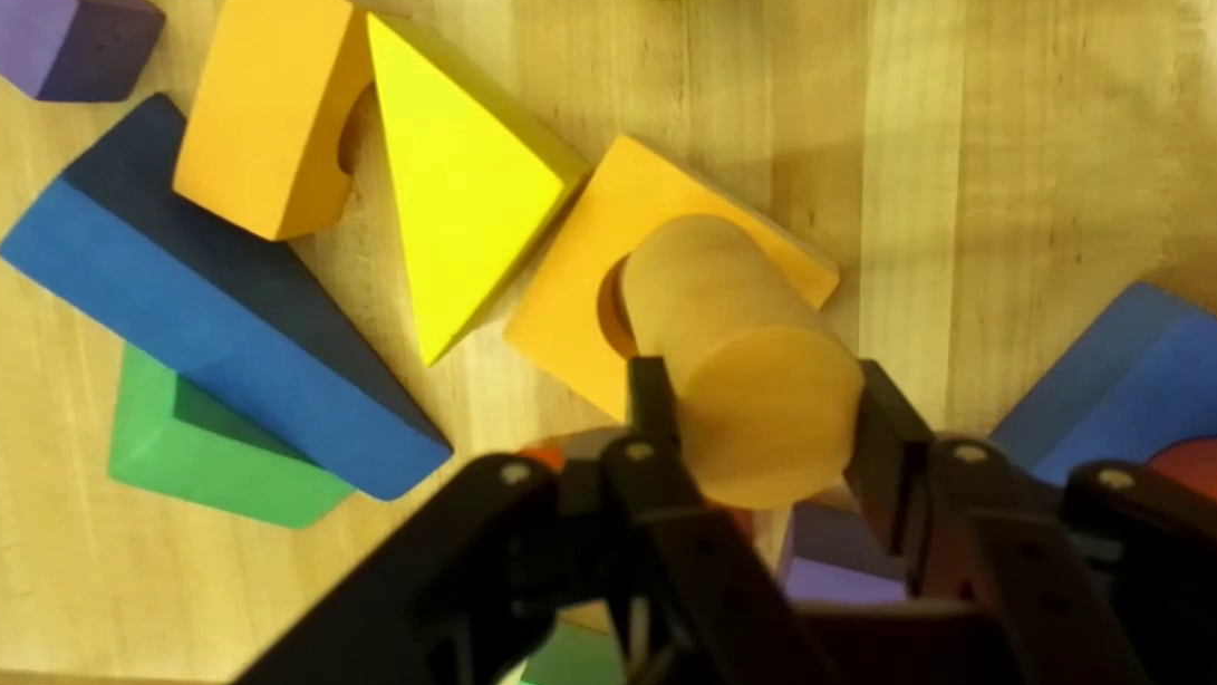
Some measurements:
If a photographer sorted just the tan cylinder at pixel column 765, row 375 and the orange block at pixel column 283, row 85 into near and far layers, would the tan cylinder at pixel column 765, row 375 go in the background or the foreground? the foreground
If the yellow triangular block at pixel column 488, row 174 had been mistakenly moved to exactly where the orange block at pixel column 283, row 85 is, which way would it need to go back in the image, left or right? right
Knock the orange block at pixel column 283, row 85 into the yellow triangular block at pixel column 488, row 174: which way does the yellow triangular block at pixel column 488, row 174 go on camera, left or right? right
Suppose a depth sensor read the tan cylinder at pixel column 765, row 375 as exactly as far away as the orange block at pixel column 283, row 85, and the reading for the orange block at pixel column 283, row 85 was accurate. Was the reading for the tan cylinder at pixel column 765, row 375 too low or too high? too high
